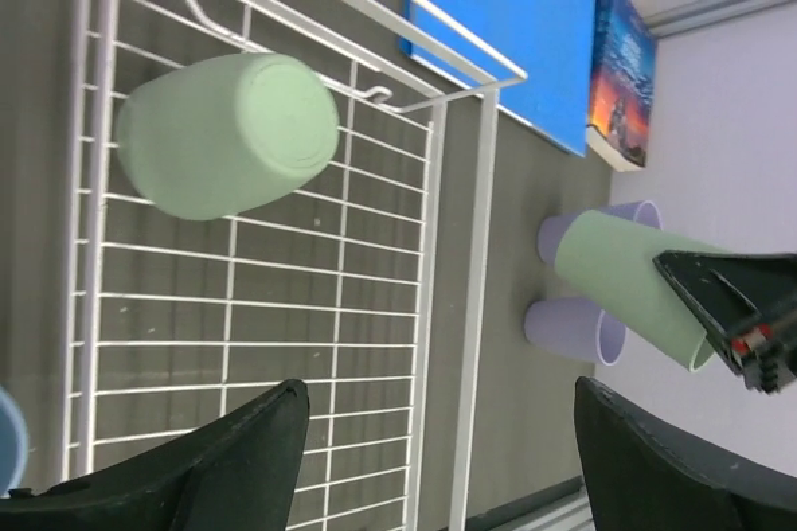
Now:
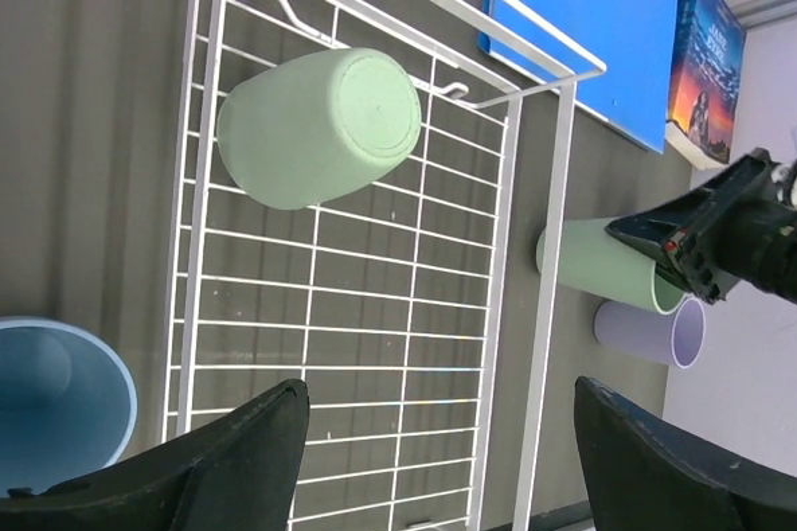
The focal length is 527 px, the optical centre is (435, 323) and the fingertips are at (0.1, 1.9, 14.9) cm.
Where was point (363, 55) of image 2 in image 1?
[272, 62]
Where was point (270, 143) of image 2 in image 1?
[175, 152]
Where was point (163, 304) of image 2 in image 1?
[60, 325]
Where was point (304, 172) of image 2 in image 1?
[216, 182]
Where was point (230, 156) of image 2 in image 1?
[132, 164]
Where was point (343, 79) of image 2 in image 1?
[252, 87]
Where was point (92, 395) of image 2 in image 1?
out of view
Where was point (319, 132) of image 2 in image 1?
[229, 141]
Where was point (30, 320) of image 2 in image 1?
out of view
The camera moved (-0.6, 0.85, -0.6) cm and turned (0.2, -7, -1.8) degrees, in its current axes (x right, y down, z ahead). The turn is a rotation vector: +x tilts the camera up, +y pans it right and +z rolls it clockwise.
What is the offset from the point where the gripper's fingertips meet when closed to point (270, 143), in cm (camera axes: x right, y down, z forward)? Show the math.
Match in image 1: (175, 152)
Lens distortion: small, but the parallax is too slight for a reliable depth
Estimated depth ≈ 26.8 cm
Right of the camera = (x - centre x) · depth / focal length = (270 - 435) · 26.8 / 527 = -8.4 cm
Down from the camera = (y - centre y) · depth / focal length = (143 - 323) · 26.8 / 527 = -9.2 cm
From the fingertips = (right, down, depth) - fingertips = (-8.4, -9.2, 26.8) - (0.1, 1.9, 14.9) = (-8.5, -11.1, 11.9) cm
Between the fingers? no
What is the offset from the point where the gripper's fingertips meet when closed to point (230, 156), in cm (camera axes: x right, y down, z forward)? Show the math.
Match in image 1: (132, 164)
Lens distortion: small, but the parallax is too slight for a reliable depth
Estimated depth ≈ 30.3 cm
Right of the camera ≈ -11.9 cm
Down from the camera ≈ -9.7 cm
From the fingertips = (right, down, depth) - fingertips = (-11.9, -9.7, 30.3) - (0.1, 1.9, 14.9) = (-12.0, -11.6, 15.4) cm
Between the fingers? no
